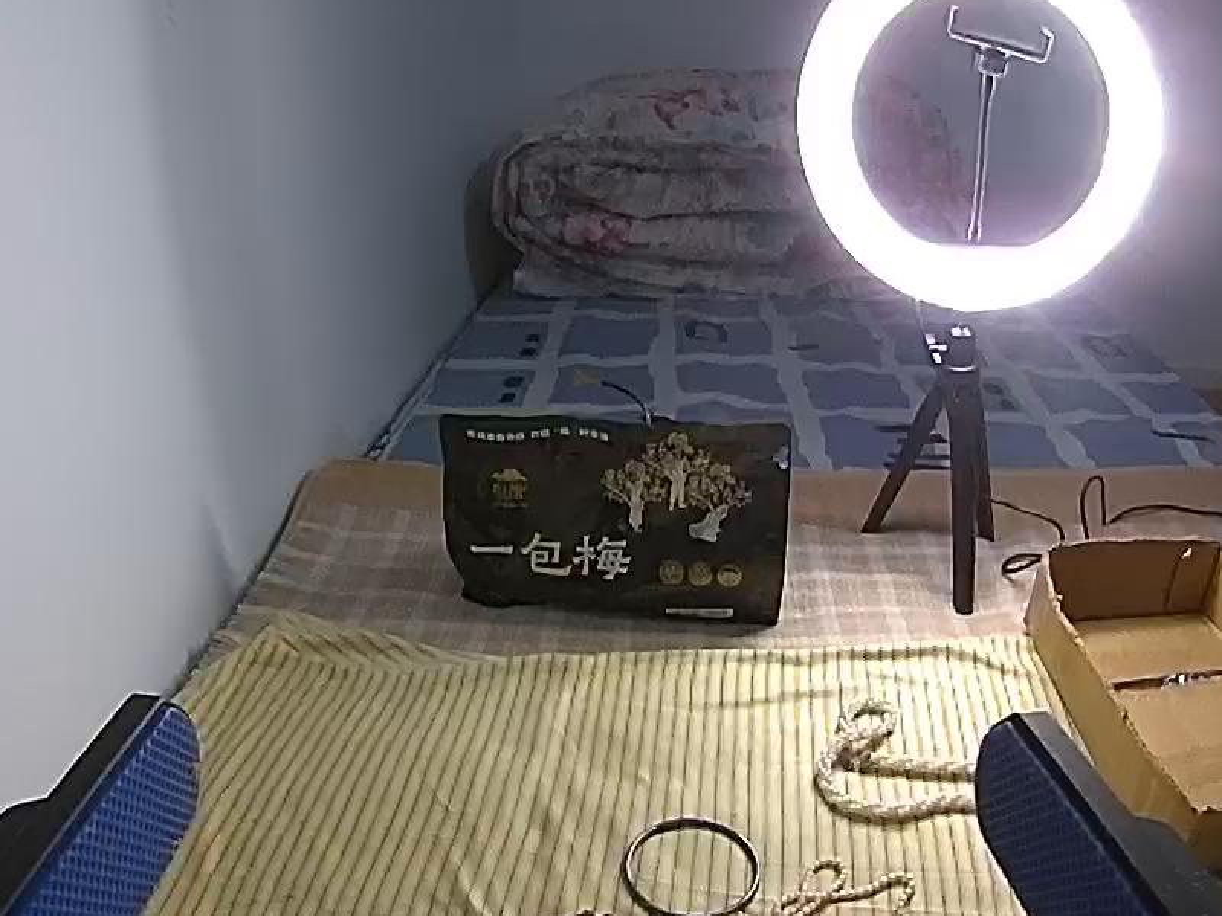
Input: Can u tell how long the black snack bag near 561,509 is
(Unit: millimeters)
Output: about 238 mm
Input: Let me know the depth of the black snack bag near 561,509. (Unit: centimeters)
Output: about 65.0 cm
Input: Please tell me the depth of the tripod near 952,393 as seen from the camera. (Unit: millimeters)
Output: about 650 mm
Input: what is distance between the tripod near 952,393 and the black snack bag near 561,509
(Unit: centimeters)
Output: about 29.6 cm
